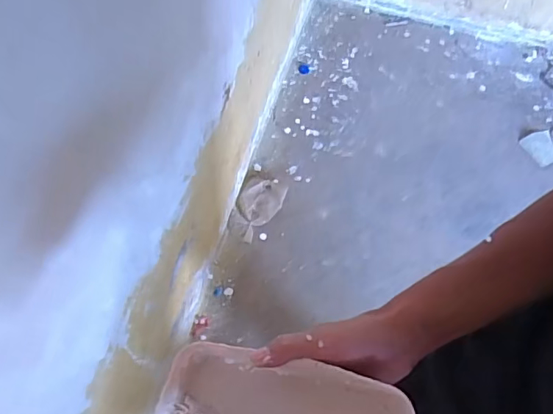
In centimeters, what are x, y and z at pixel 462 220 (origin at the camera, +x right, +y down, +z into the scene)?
(57.7, 4.2, 159.9)

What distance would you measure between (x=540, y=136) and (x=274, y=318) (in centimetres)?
109.4

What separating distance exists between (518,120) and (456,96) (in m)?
0.223

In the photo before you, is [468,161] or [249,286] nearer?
[249,286]

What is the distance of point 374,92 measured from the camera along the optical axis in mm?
1821

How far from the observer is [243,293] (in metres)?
1.475

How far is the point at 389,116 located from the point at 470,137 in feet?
0.913

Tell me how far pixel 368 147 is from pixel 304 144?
0.215m

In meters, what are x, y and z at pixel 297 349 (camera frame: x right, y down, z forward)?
(0.015, 0.105, 0.374)

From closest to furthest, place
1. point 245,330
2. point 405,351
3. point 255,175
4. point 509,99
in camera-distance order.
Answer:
1. point 405,351
2. point 245,330
3. point 255,175
4. point 509,99

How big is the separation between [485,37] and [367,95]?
54.1cm

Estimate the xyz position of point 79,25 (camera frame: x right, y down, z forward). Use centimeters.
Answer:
(-35.8, -33.1, 90.9)

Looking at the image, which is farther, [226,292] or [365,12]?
[365,12]

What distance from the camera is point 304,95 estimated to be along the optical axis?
1.804 metres

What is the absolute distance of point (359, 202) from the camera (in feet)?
5.355

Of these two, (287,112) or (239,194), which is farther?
(287,112)

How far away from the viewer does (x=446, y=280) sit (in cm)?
40.9

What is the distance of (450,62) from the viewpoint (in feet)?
6.259

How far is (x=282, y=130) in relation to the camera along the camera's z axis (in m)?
1.717

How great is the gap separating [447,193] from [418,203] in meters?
0.103

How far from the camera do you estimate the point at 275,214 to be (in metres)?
1.593

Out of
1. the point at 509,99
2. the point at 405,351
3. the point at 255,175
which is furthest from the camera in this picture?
the point at 509,99

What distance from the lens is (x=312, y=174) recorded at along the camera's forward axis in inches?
65.37
